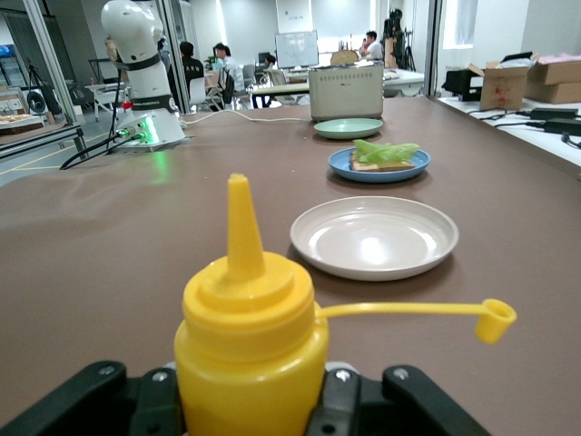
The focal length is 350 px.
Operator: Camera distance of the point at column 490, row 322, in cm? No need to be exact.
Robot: Looks like 16 cm.
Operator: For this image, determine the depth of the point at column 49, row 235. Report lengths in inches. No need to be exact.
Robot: Around 22 in.
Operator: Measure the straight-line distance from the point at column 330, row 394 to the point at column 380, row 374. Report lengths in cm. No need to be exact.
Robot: I get 19 cm.
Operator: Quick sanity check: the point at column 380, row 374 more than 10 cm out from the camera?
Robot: yes
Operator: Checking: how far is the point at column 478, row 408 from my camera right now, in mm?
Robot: Depth: 237 mm.
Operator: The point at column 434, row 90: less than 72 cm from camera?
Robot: no
